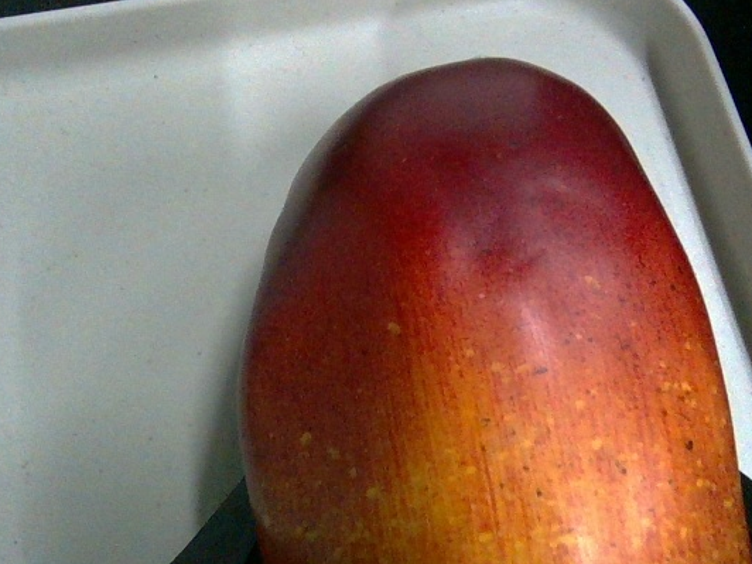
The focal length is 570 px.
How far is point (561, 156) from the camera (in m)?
0.067
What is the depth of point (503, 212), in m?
0.062
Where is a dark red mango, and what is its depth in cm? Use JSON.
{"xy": [488, 424], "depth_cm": 5.6}
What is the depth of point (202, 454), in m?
0.105
